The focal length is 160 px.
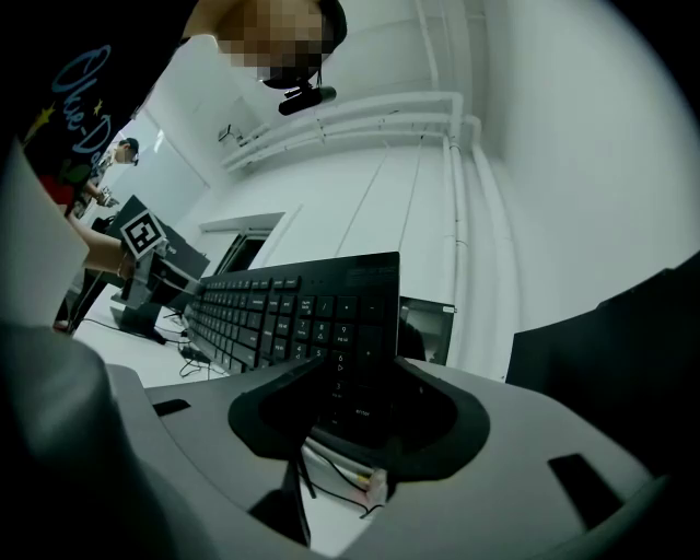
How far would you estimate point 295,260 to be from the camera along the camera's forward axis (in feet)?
2.926

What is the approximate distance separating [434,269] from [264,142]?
2.549 meters

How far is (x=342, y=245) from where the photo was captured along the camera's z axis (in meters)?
0.846

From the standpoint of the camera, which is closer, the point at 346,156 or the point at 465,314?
the point at 465,314

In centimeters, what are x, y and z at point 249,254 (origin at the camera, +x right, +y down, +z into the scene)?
(-107.3, -23.7, 148.7)

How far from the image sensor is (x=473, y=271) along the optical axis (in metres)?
0.574

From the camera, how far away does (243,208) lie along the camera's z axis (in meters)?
1.588

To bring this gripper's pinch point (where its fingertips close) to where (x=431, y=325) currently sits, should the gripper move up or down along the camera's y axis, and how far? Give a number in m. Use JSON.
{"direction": "down", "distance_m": 0.046}

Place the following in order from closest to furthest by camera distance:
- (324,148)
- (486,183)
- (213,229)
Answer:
(486,183) < (324,148) < (213,229)

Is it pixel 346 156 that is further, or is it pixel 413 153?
pixel 346 156

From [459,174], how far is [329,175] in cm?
104.5

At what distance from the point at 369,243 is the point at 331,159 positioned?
136.6 cm

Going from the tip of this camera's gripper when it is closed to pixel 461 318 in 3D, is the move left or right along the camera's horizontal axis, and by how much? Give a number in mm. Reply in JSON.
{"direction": "right", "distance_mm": 341}

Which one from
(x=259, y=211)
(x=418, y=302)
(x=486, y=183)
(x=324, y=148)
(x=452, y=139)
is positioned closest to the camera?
(x=418, y=302)

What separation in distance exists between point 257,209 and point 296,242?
2.919 ft

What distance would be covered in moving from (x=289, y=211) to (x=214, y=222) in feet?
5.200

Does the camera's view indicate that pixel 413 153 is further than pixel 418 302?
Yes

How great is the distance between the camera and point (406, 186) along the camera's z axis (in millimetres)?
960

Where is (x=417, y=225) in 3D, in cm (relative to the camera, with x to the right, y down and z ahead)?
(30.3, -26.0, 77.9)

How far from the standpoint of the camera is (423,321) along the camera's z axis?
0.330 metres

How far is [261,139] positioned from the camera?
1.600 meters

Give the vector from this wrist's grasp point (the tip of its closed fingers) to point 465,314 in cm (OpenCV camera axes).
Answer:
(38.6, 7.5, 40.3)

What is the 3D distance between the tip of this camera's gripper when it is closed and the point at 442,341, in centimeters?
27.3

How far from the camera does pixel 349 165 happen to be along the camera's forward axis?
1.328 m

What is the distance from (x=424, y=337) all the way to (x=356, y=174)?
1.313 meters

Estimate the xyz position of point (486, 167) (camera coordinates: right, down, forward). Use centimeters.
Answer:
(81.3, -69.1, 76.3)

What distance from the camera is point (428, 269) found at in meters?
0.651
